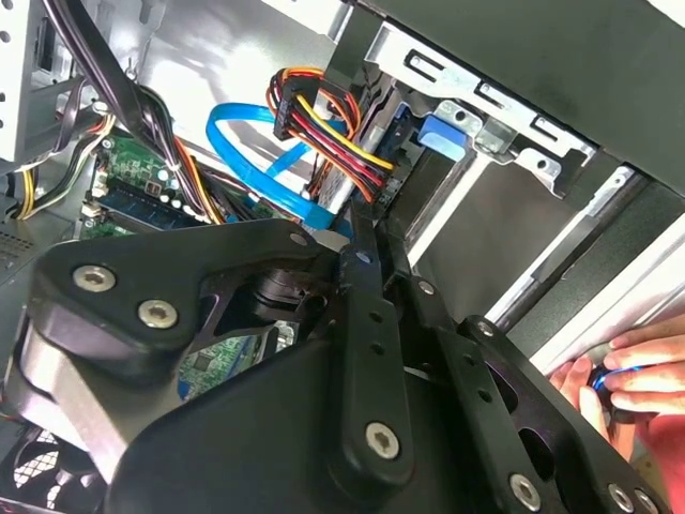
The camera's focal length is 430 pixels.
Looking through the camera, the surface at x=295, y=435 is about 3 in away.
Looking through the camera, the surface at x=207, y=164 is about 13 in away.
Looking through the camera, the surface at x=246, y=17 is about 11 in away.
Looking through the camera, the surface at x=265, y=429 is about 3 in away.
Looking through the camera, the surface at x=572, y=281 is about 6 in away.
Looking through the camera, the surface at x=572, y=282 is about 6 in away.
